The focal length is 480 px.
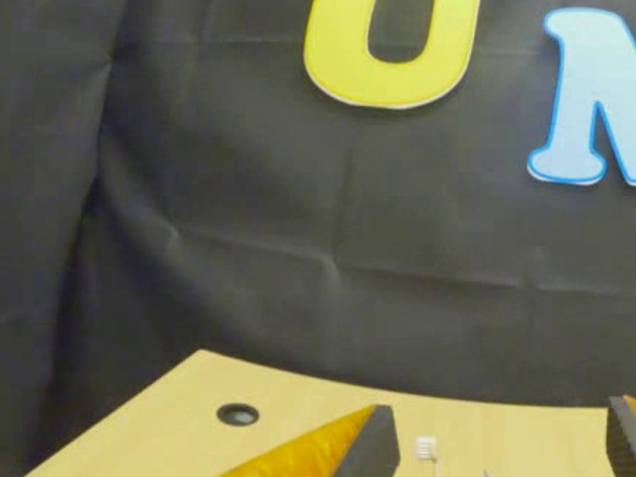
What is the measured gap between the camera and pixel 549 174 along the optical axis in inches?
26.37

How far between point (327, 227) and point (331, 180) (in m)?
0.09

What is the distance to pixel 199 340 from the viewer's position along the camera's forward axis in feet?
3.32

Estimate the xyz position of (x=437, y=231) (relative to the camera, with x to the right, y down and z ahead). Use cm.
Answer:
(19.7, -1.2, 75.7)

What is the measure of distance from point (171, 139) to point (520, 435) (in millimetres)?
891

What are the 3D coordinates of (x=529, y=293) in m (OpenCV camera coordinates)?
(0.337, 0.108, 0.708)

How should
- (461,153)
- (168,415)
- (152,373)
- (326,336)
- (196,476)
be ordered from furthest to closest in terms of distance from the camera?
1. (152,373)
2. (326,336)
3. (461,153)
4. (168,415)
5. (196,476)

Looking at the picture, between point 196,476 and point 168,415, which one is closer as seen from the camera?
point 196,476

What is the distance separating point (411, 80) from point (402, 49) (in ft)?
0.24

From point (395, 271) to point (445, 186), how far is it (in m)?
0.19

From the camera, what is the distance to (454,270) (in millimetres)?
756

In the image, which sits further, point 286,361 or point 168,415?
point 286,361

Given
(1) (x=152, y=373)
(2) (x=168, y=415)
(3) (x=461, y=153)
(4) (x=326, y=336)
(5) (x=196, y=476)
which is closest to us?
(5) (x=196, y=476)

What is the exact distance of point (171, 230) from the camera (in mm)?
994

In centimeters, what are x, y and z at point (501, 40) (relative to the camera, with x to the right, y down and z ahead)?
(27.7, -37.0, 66.3)

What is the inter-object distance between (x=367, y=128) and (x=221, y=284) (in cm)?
45.6

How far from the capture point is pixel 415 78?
739mm

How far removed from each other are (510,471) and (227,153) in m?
0.77

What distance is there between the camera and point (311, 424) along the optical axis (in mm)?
616

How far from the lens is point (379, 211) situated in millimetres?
794

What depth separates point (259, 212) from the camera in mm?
891

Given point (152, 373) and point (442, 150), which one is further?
point (152, 373)

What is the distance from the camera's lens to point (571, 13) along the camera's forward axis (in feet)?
2.00
